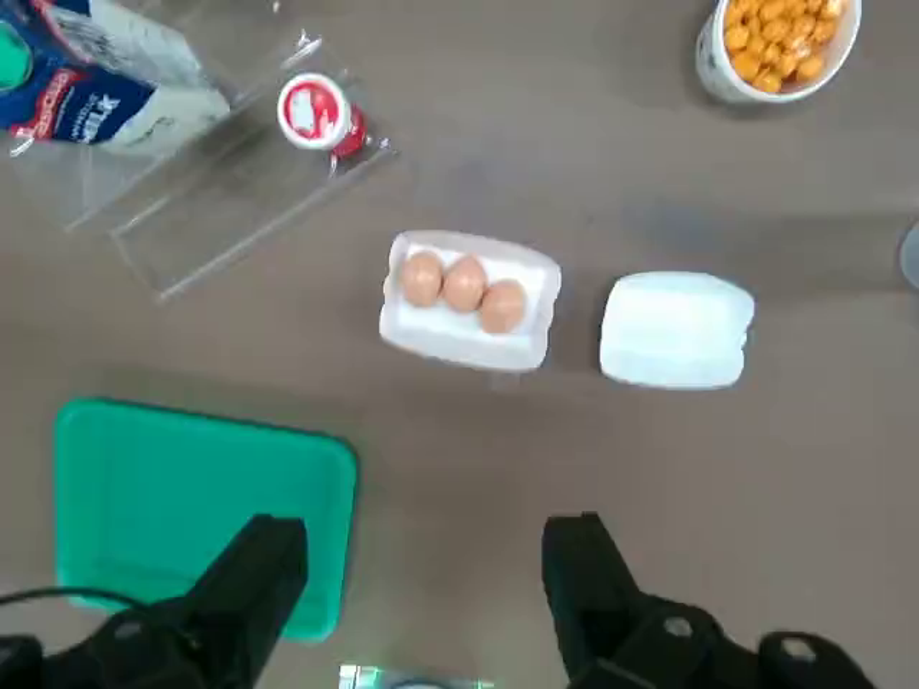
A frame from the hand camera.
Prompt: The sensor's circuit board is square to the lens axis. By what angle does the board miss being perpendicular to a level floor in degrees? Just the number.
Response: 77

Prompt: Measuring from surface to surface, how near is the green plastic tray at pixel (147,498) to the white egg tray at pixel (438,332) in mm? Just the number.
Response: 130

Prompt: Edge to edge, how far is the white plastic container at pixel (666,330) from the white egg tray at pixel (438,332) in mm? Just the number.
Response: 54

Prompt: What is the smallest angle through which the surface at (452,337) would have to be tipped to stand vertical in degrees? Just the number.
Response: 81

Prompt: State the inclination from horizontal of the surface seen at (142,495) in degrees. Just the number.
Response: 0

